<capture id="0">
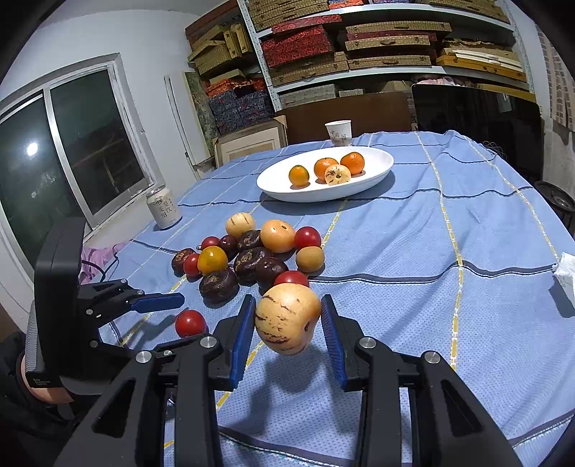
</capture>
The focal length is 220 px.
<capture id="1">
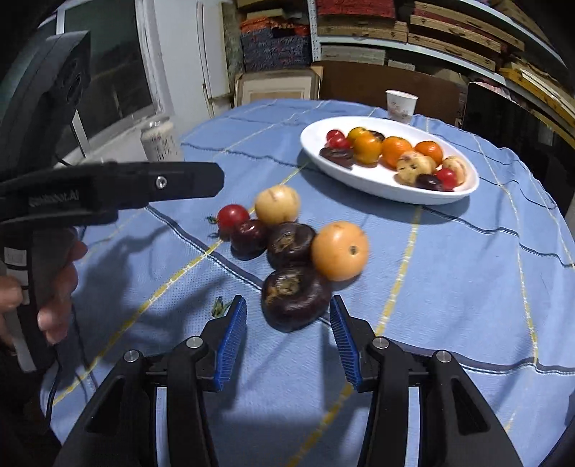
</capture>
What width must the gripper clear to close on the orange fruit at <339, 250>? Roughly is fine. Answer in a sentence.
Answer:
The estimated width of the orange fruit at <339, 250> is 4 centimeters.
